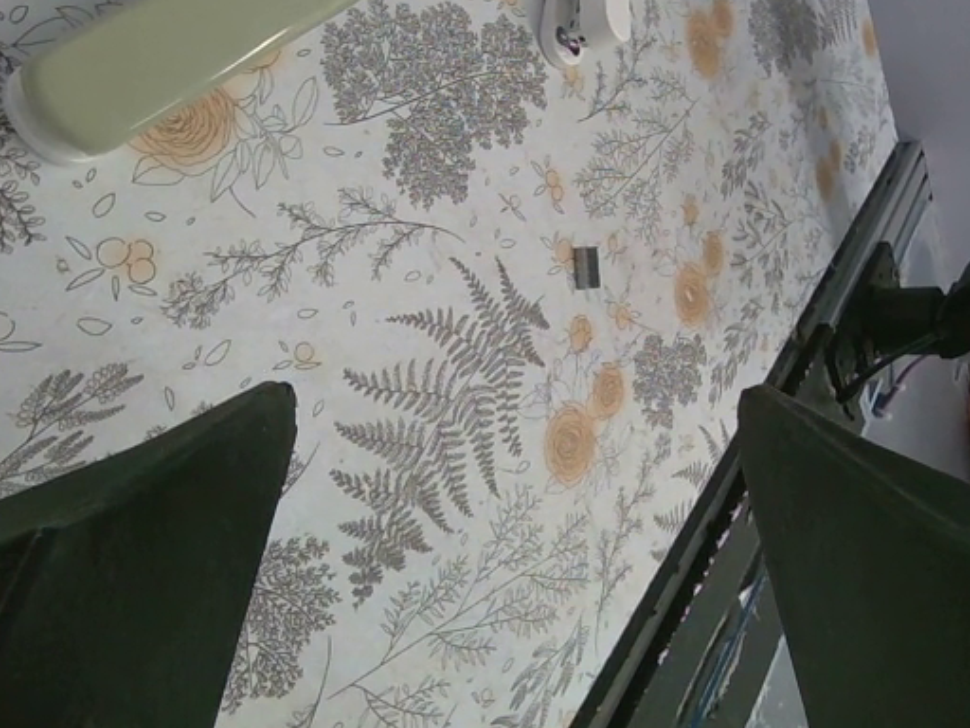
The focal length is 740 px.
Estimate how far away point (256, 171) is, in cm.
25.6
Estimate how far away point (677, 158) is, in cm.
46.5
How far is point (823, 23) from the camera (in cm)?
66.5
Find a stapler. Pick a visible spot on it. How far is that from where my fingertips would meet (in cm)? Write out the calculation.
Where the fingertips would meet: at (510, 396), depth ≈ 14.9 cm
Stapler: at (586, 14), depth ≈ 35.4 cm
Ahead = object depth - fingertip depth = 35.4 - 14.9 = 20.5 cm
Right of the fingertips ≈ 3.1 cm
Down from the fingertips ≈ -15.8 cm
Total distance = √(ahead² + right² + down²) = √(20.5² + 3.1² + (-15.8)²) = 26.1 cm
